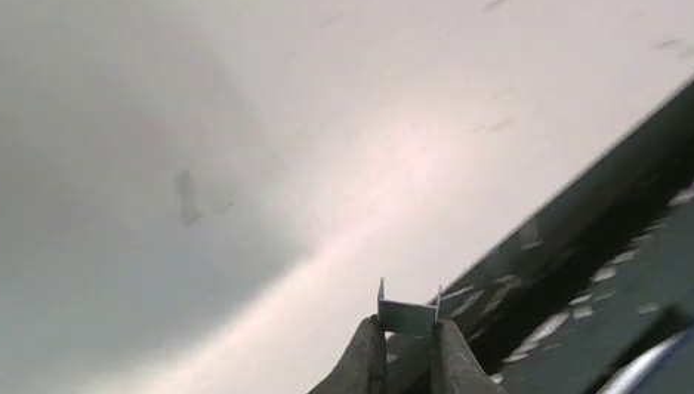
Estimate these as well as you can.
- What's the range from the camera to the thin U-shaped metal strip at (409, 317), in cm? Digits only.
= 13.8
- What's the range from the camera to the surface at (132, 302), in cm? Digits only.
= 16.4
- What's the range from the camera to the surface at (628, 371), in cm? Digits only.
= 25.1
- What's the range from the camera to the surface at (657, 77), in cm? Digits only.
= 23.4
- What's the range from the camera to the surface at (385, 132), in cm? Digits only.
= 18.8
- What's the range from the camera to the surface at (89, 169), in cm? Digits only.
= 15.6
